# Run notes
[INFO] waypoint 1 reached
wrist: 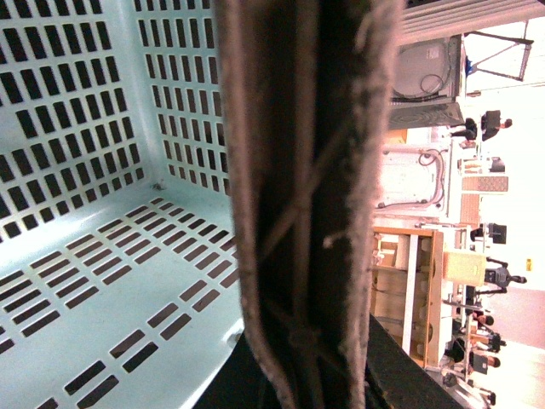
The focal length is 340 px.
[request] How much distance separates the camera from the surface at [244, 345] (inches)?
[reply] 2.6 in
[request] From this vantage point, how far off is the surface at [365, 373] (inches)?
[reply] 2.4 in
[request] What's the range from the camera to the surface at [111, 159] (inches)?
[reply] 6.7 in
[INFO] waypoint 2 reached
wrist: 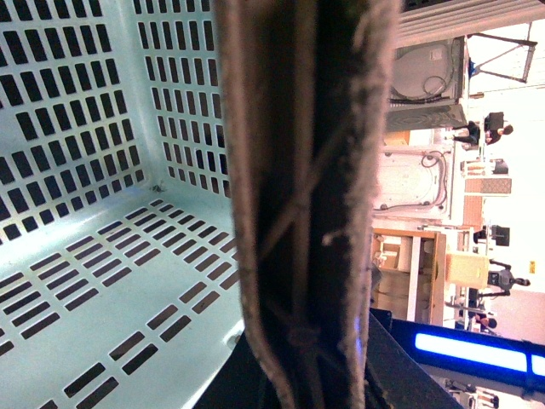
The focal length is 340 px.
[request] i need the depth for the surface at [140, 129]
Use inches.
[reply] 7.3 in
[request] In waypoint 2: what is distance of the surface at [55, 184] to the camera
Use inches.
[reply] 6.2 in
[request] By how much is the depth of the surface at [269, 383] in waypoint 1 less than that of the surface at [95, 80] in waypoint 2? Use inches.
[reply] 3.9 in
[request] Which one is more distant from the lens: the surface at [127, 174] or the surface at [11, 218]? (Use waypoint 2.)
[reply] The surface at [127, 174]
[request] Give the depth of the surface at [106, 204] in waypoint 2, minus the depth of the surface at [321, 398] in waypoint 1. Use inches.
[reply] 4.7 in
